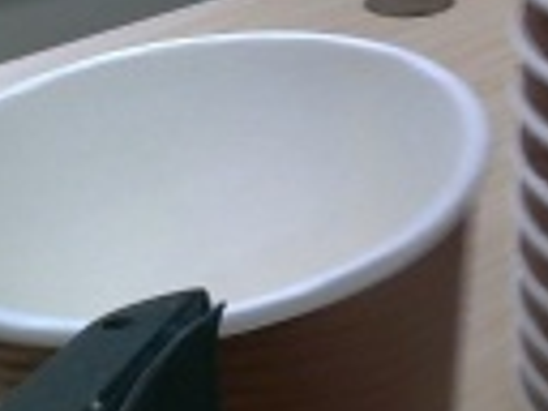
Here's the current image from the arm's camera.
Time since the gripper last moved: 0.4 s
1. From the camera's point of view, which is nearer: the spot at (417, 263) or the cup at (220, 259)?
The spot at (417, 263).
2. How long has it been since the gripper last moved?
It has been 0.4 s since the gripper last moved.
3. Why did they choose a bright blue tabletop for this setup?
The tabletop isn't blue; it's a light wood colour.
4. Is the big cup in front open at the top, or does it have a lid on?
The big cup is open, with no lid on it.
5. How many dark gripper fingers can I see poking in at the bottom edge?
There is one dark gripper finger in view.
